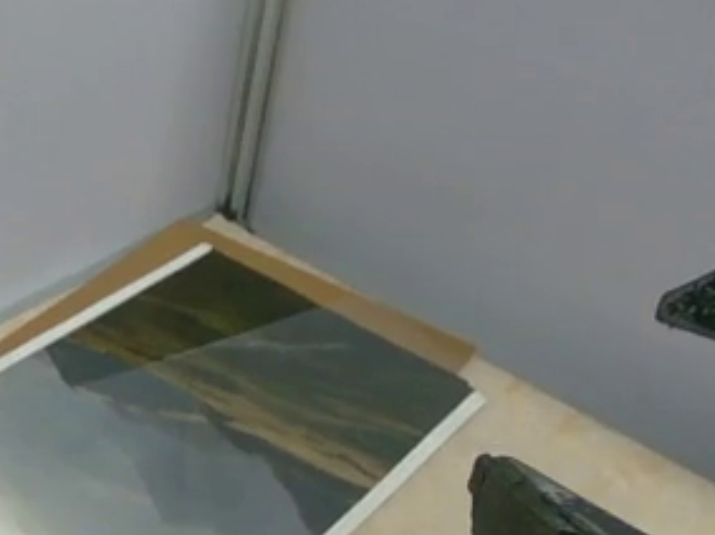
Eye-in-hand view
distance from camera to pixel (185, 458)? Use m. A rough figure will do. Answer: 0.77 meters
Between pixel (668, 341) and pixel (289, 352), how far is it? Use m. A rough figure will do. Answer: 0.31 meters
Let me know the depth of pixel (309, 132). Use m. A rough figure will do. Answer: 1.06 meters
From this vantage point, how far off is pixel (122, 167)? Use m. A rough figure will do. Answer: 0.96 meters
what is distance of pixel (668, 341) to the camera
Use m. A rough figure will do. Answer: 0.94 meters
